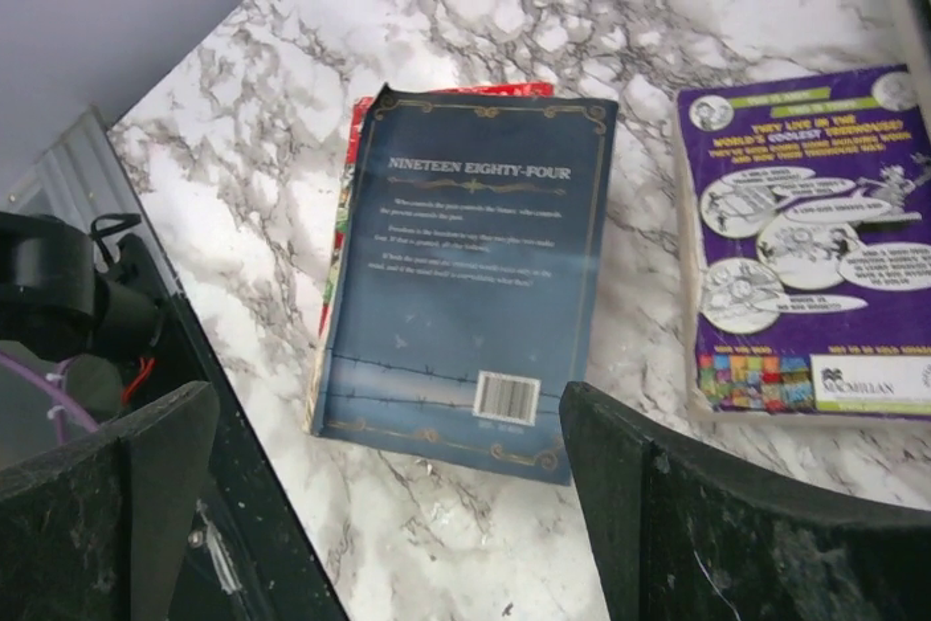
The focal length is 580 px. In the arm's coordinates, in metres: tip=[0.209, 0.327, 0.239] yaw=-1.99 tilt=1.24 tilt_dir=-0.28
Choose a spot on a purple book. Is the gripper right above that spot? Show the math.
Purple book: at (825, 285)
Spot straight below the gripper: (506, 450)
Error right in the image ≈ 0.163 m
Error up in the image ≈ 0.081 m
Image right, in the arm's axes = (cos(yaw), sin(yaw)) = (cos(-1.99), sin(-1.99)) = (-0.407, -0.913)
Image up, in the arm's axes = (-sin(yaw), cos(yaw)) = (0.913, -0.407)
Move = error right × image right + error up × image up = 0.163 × (-0.407, -0.913) + 0.081 × (0.913, -0.407) = (0.008, -0.182) m
Goal = tip + move = (0.209, 0.327) + (0.008, -0.182) = (0.217, 0.145) m
Length of the move = √(0.008² + (-0.182)²) = 0.182 m
Lined up (within 0.02 m)? 0.182 ≥ 0.02, so no
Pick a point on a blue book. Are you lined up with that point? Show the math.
Blue book: at (450, 354)
Spot straight below the gripper: (506, 450)
Error right in the image ≈ -0.025 m
Error up in the image ≈ 0.049 m
Image right, in the arm's axes = (cos(yaw), sin(yaw)) = (cos(-1.99), sin(-1.99)) = (-0.407, -0.913)
Image up, in the arm's axes = (-sin(yaw), cos(yaw)) = (0.913, -0.407)
Move = error right × image right + error up × image up = -0.025 × (-0.407, -0.913) + 0.049 × (0.913, -0.407) = (0.055, 0.003) m
Goal = tip + move = (0.209, 0.327) + (0.055, 0.003) = (0.264, 0.330) m
Length of the move = √(0.055² + 0.003²) = 0.055 m
Lined up (within 0.02 m)? 0.055 ≥ 0.02, so no
